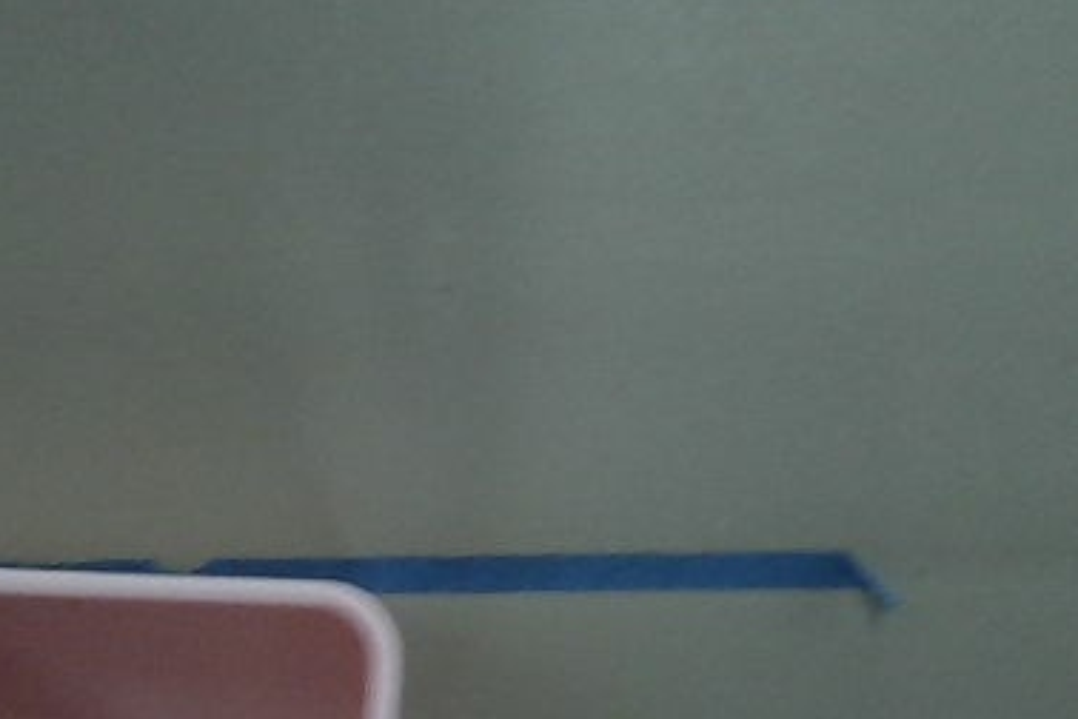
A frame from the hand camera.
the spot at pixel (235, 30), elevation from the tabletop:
0 mm
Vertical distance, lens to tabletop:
350 mm
